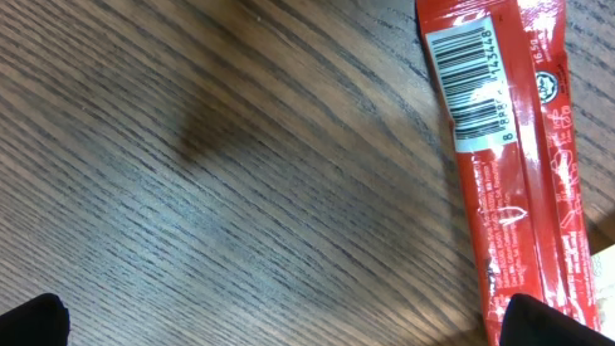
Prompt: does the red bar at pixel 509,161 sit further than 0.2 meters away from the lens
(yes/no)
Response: no

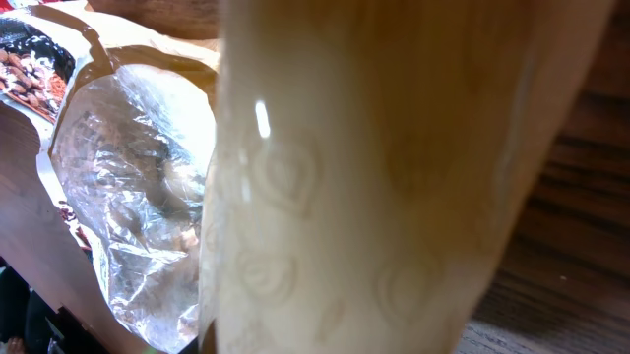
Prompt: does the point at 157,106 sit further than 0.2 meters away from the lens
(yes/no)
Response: no

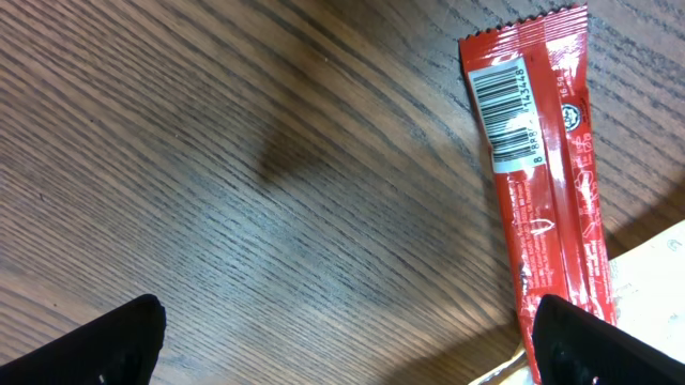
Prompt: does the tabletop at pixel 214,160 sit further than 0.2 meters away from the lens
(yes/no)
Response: no

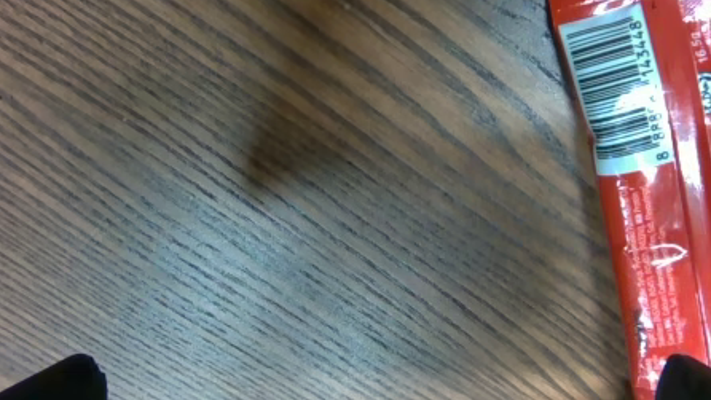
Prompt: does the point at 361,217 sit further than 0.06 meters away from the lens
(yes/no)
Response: yes

